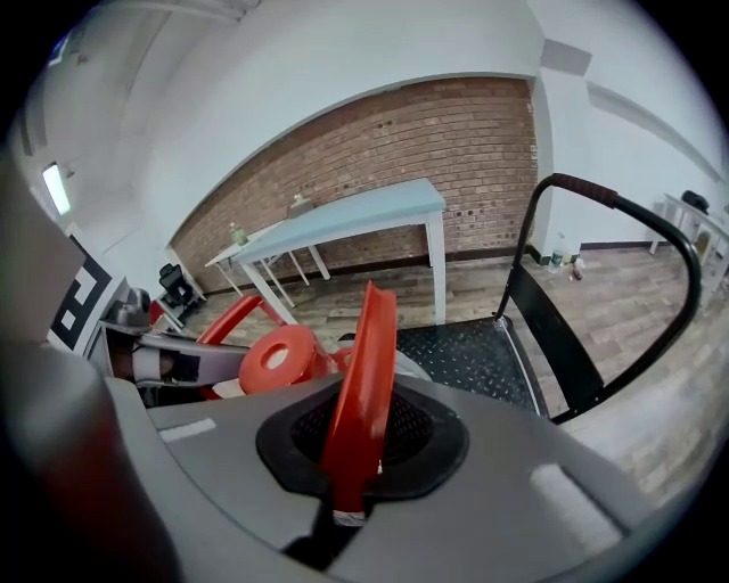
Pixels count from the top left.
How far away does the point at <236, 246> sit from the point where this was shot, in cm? 136.1 centimeters.
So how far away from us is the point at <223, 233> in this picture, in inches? 71.5 inches.
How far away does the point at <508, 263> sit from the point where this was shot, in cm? 120.7 centimeters.
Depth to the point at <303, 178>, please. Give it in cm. 125.6 centimeters.
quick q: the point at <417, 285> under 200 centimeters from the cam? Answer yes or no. Yes.
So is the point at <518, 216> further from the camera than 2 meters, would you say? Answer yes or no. No.
